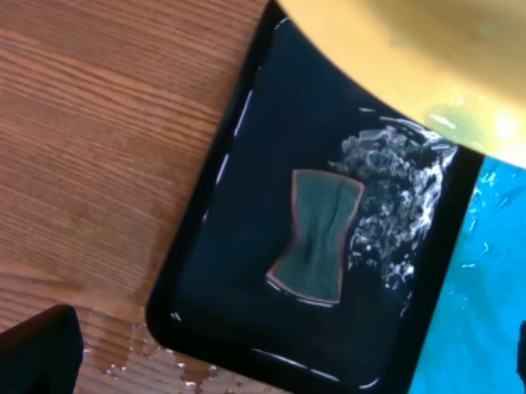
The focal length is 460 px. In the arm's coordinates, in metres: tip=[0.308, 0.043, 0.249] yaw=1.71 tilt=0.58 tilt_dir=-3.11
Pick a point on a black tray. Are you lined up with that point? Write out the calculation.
Black tray: at (205, 331)
Where the gripper would land: (278, 254)
Error right in the picture: about -0.053 m
Error up in the picture: about -0.057 m
Picture right, in the arm's axes = (cos(yaw), sin(yaw)) = (cos(1.71), sin(1.71)) = (-0.139, 0.990)
Picture up, in the arm's axes = (-sin(yaw), cos(yaw)) = (-0.990, -0.139)
Move = error right * picture right + error up * picture up = -0.053 * (-0.139, 0.990) + (-0.057) * (-0.990, -0.139) = (0.064, -0.045) m
Target = tip + move = (0.308, 0.043) + (0.064, -0.045) = (0.372, -0.002) m
Distance to move = sqrt(0.064^2 + (-0.045)^2) = 0.078 m
Lined up (within 0.02 m)? 0.078 >= 0.02, so no
